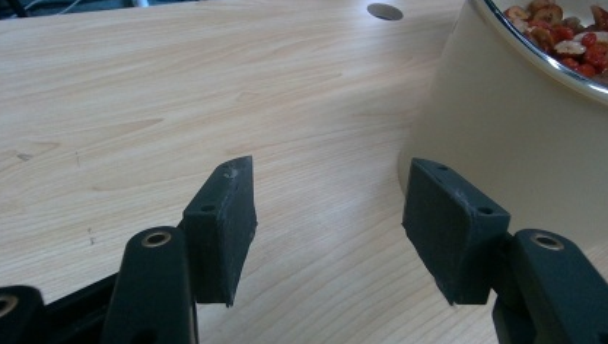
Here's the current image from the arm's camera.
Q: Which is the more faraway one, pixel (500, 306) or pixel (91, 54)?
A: Pixel (91, 54)
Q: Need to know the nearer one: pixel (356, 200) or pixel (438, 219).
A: Pixel (438, 219)
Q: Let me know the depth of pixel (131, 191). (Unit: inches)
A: 8.2 inches
